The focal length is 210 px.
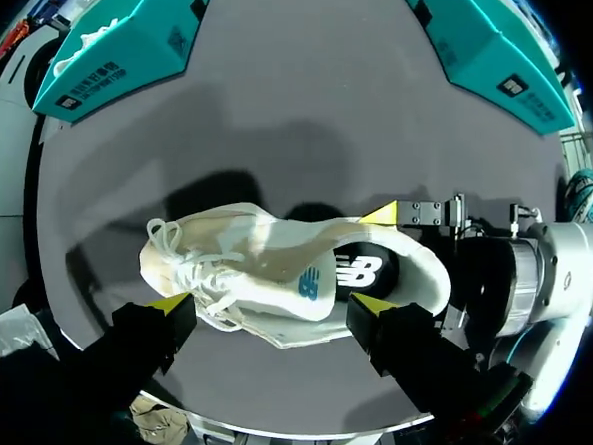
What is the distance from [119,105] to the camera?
0.748 ft

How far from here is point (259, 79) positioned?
0.218 metres

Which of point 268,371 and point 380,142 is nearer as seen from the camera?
point 380,142

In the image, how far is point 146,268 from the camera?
17.5cm

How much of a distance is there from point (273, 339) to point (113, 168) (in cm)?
33.7

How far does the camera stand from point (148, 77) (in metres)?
0.207

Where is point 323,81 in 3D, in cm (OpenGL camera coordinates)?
(3.6, 17.0, -21.5)

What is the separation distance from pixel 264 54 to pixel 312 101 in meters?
0.103

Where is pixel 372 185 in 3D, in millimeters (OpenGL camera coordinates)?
(83, 40, -219)

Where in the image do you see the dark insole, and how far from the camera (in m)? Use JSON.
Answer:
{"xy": [360, 273], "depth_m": 0.182}

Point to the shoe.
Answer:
[288, 271]

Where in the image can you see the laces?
(183, 262)

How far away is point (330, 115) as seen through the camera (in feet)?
0.711

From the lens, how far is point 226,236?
158 millimetres

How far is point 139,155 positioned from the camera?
0.230 m

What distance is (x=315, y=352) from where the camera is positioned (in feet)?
0.757

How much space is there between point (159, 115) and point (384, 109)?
11.85 inches

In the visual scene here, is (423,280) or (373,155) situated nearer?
(423,280)

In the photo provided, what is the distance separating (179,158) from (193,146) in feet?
0.079
